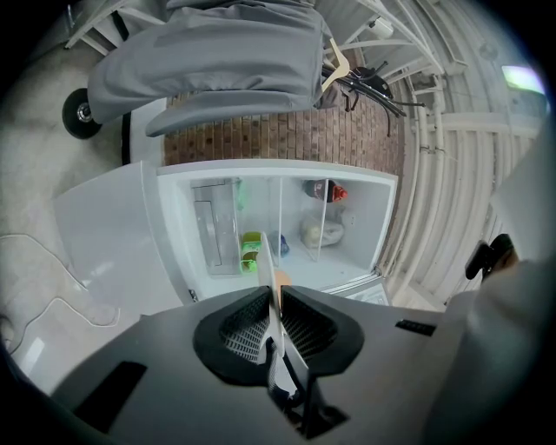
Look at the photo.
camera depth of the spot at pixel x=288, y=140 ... 83 cm
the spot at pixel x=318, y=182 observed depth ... 59 cm
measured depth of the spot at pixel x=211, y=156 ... 77 cm
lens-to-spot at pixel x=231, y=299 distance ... 8 cm
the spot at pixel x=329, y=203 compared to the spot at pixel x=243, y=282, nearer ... The spot at pixel x=243, y=282
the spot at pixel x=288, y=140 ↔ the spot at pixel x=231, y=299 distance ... 97 cm
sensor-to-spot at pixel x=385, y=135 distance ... 93 cm
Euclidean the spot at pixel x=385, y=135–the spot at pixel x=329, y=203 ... 104 cm
